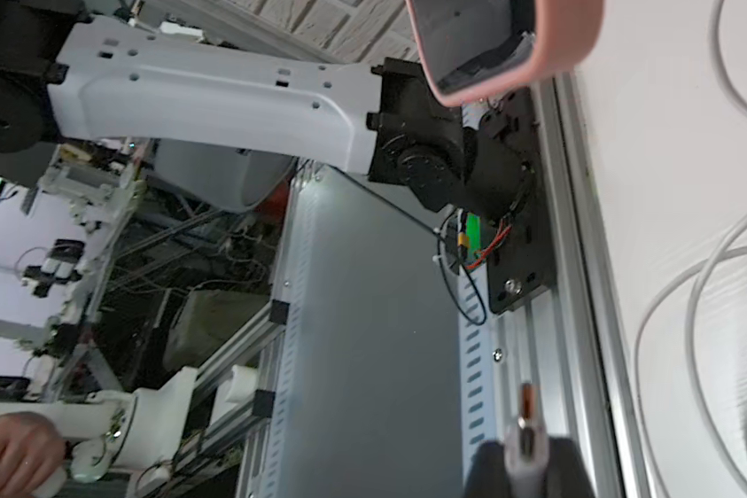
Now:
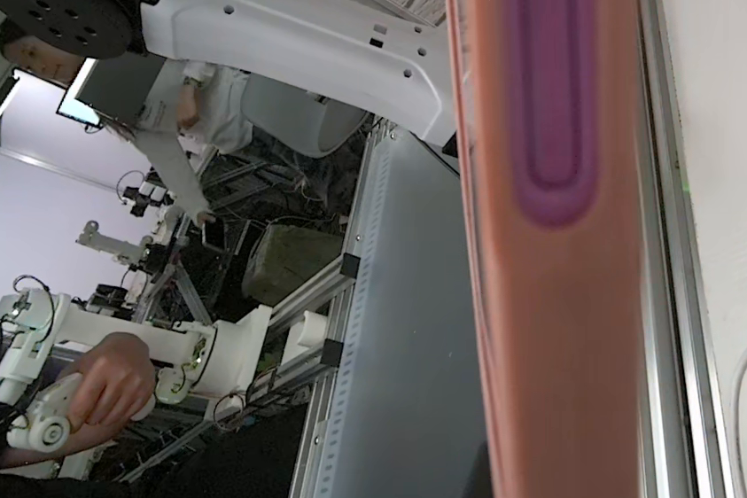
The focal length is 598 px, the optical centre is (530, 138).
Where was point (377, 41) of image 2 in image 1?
[282, 82]
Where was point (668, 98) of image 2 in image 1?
[574, 112]
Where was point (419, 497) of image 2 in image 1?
out of view
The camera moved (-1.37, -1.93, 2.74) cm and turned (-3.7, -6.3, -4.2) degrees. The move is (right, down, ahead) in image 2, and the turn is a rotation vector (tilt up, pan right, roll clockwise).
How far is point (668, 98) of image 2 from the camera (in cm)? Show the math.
Same point in image 1: (574, 112)
Lens distortion: small
With the camera's turn undone = (574, 112) rotated by (3.7, 6.3, 4.2) degrees = (645, 78)
Shift in x = 645 − 668 = -23 px
Pixels from centre = 645 − 530 = 115 px
Depth = (focal length × move right − pixels from centre × move ahead) / shift = (598 × (-1.37) − 115 × 2.74) / (-23) = (-819.26 − 315.1) / (-23) = -1134.36 / (-23) = 49.3 cm
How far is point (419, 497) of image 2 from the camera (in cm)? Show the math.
Same point in image 1: out of view, so can't triangulate
Depth ≈ 53.5 cm
